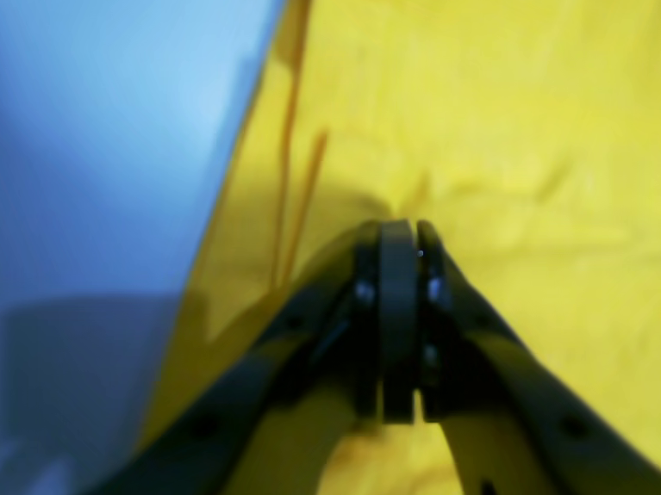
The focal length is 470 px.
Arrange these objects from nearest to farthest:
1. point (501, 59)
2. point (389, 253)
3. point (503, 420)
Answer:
point (503, 420), point (389, 253), point (501, 59)

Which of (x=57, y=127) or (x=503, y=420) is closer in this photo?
(x=503, y=420)

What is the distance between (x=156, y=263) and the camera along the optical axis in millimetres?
129

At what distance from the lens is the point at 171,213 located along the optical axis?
13.0 cm

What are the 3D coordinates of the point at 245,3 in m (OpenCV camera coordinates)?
(-0.023, -0.067, 0.133)

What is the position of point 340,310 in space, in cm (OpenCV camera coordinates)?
(0.2, 1.2, 8.9)

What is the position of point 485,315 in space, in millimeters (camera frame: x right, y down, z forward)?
(29, 12, 83)

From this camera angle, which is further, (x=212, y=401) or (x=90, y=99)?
(x=90, y=99)

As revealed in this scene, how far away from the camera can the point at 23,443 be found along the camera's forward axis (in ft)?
0.426

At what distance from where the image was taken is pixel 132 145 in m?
0.132

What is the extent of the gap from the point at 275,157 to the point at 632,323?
0.373 ft

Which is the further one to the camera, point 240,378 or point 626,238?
point 626,238

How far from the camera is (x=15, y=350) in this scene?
0.131m

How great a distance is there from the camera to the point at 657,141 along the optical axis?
130mm

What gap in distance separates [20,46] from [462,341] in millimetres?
138

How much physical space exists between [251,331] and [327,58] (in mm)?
77

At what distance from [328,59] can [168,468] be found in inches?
4.31

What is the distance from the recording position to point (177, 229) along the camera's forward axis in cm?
13.0

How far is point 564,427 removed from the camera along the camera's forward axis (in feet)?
0.192

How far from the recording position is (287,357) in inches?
3.00

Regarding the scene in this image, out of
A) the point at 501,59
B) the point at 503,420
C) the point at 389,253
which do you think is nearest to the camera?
the point at 503,420

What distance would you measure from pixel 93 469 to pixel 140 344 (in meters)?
0.034

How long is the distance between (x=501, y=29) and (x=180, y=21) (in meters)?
0.090
